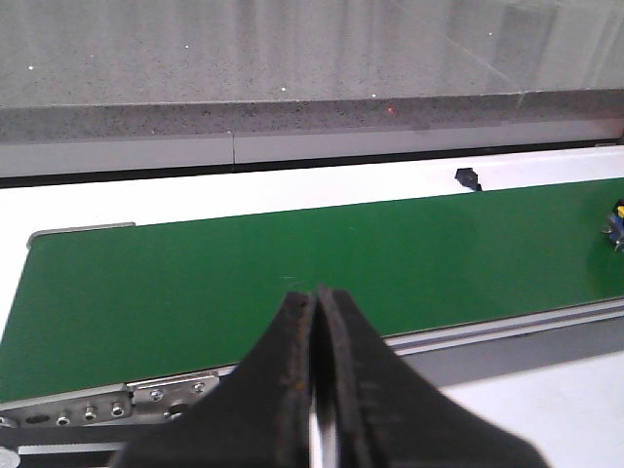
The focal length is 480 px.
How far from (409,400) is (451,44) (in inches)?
32.43

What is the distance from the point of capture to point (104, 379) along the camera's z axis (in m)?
0.288

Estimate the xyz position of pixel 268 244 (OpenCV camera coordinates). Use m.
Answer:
(-0.037, 0.025, 0.399)

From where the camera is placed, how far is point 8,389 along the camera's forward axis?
277mm

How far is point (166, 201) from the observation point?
54.9cm

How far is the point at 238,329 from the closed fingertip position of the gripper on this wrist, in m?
0.220

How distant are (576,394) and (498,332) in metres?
0.091

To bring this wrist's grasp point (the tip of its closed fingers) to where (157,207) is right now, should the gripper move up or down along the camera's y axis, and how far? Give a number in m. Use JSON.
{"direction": "up", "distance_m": 0.041}

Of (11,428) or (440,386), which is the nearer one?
(11,428)

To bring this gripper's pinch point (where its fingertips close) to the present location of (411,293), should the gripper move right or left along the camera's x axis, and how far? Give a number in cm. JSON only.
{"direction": "right", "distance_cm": 7.5}

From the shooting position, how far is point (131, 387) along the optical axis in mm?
287

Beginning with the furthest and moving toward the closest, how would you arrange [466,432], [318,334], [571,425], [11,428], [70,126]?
[70,126] > [571,425] > [11,428] > [318,334] > [466,432]

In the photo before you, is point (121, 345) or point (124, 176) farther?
point (124, 176)

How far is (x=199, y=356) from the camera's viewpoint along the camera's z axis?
306mm

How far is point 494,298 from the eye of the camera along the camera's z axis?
36.4 centimetres

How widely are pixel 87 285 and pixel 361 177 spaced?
371 millimetres

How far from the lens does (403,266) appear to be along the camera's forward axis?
1.272ft

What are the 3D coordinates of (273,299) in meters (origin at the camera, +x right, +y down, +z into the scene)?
(-0.029, 0.062, 0.350)

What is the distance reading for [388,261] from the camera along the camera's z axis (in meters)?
0.391

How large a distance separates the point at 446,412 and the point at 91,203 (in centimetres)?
54.0

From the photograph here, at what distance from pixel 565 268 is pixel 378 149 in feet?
0.960

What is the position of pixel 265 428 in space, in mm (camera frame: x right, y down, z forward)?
(-6, 26, 58)

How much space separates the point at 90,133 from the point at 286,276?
1.023 feet

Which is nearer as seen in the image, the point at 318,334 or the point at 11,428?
the point at 318,334

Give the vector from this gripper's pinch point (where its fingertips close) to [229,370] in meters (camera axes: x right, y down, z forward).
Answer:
(-0.052, 0.065, 0.186)

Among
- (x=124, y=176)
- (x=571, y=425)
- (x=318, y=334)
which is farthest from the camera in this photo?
(x=124, y=176)

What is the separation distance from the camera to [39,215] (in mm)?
510
